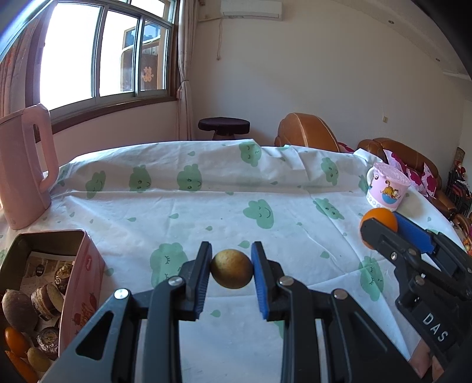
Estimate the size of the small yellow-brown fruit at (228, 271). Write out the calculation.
Real size ≈ 2.5 cm
Edges: (217, 283), (246, 254)
Apparent size = √((246 - 217)² + (283 - 254)²) = 41 px
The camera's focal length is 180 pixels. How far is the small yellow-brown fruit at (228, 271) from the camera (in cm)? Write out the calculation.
Depth = focal length × real size / apparent size = 180 × 2.5 / 41 = 11.0 cm
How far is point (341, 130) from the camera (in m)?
2.058
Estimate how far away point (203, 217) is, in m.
0.248
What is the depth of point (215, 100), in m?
2.163
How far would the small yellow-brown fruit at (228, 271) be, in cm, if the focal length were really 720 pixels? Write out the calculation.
Depth = focal length × real size / apparent size = 720 × 2.5 / 41 = 43.9 cm
